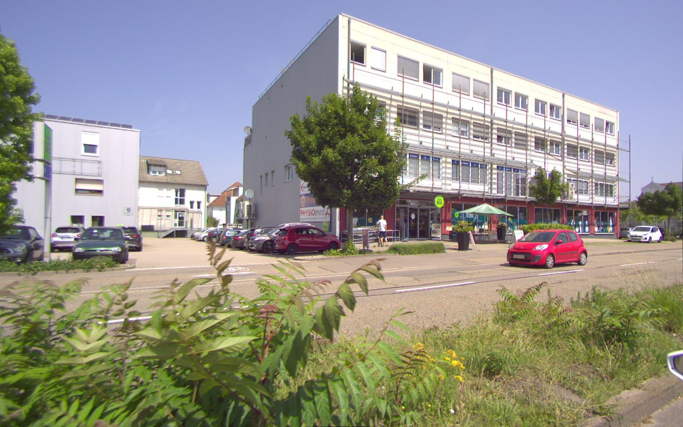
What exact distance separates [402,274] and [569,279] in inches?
180

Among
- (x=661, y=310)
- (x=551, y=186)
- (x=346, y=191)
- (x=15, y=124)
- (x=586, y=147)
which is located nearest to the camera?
(x=661, y=310)

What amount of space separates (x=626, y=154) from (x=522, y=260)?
36401mm

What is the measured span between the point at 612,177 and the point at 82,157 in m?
50.1

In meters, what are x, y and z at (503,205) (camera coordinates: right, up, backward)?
(13.94, 0.88, -30.66)

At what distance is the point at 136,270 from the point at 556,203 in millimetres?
36501

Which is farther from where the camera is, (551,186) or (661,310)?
(551,186)

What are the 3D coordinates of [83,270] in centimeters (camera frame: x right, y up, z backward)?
(-778, -156, -1046)

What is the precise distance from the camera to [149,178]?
157 ft

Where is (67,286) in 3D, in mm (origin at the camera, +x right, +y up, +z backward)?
(-6621, -1614, -8365)

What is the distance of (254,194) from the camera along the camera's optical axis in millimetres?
38052

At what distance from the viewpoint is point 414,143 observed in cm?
2488

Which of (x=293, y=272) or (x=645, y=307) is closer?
(x=645, y=307)

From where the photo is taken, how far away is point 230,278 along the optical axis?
10.1m

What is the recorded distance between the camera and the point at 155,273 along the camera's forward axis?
10.4 metres

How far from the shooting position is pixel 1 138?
9.94 m

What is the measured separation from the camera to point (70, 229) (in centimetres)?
2147

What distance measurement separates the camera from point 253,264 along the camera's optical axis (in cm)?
1265

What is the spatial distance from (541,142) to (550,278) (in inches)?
1141

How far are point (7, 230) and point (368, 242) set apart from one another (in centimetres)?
1591

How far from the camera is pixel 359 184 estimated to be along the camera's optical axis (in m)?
15.1

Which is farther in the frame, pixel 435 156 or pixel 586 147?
pixel 586 147

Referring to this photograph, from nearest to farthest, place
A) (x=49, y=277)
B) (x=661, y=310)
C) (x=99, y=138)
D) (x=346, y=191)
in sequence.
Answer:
(x=661, y=310), (x=49, y=277), (x=346, y=191), (x=99, y=138)
